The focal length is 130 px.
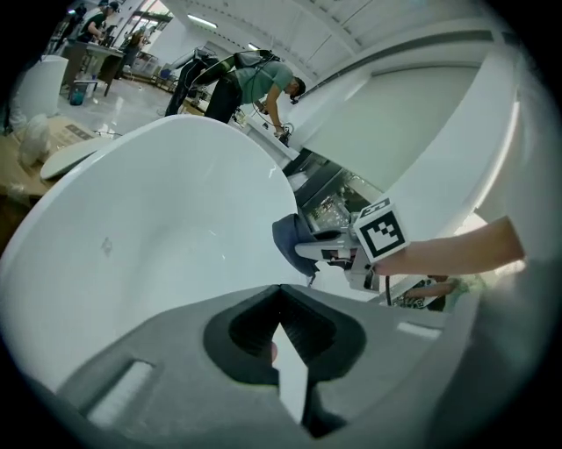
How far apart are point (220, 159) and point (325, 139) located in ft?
3.36

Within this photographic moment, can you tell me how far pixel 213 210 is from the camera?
0.71m

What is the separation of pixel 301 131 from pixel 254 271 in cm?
167.5

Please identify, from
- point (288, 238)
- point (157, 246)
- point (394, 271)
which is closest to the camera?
point (394, 271)

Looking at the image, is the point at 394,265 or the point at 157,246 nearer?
the point at 394,265

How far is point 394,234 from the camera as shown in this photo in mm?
149

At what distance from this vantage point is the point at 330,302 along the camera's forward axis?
2.89 inches

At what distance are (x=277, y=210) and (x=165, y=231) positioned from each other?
579 mm

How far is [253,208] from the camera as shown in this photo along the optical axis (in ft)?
2.40

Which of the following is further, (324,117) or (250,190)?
(324,117)

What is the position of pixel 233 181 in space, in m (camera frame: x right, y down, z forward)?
(-0.271, -0.248, 0.723)

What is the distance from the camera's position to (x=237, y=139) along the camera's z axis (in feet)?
2.20

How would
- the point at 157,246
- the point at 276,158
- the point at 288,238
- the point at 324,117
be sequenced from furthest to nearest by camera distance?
the point at 324,117 → the point at 276,158 → the point at 157,246 → the point at 288,238

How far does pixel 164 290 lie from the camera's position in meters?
0.41

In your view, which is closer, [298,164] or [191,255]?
[191,255]

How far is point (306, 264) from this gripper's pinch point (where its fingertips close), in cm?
16.6

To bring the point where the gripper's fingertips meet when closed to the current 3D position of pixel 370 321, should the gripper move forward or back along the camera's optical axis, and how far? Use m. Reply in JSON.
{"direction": "back", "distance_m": 0.060}

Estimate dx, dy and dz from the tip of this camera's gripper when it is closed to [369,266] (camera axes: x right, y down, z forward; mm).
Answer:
(130, 12, 69)

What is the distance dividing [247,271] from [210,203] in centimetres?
42.9

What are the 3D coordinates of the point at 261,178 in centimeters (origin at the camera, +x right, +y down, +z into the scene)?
(-11.2, -26.8, 75.4)

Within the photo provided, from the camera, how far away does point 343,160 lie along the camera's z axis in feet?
2.65

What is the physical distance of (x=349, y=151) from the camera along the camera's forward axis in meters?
0.81

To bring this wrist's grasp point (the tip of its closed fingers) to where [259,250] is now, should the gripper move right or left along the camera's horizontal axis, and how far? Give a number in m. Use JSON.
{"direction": "left", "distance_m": 0.107}

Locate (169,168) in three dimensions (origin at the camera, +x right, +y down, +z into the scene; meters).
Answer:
(-0.495, -0.249, 0.472)

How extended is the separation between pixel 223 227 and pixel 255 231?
7.65 inches

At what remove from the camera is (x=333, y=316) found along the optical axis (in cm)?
6.0

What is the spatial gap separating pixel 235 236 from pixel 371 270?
654 millimetres
